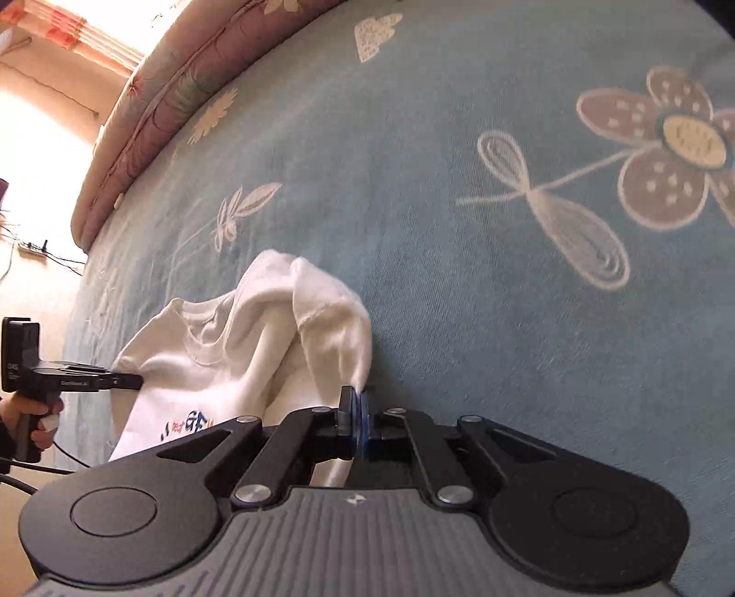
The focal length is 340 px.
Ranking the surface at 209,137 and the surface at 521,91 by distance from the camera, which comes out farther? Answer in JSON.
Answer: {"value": "surface at 209,137"}
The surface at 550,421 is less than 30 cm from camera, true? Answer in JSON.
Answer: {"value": true}
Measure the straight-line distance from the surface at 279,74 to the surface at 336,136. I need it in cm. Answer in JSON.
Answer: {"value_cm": 27.9}
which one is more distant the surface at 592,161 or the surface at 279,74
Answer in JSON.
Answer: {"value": "surface at 279,74"}
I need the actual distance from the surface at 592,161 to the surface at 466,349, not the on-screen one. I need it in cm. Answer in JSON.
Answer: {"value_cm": 13.3}
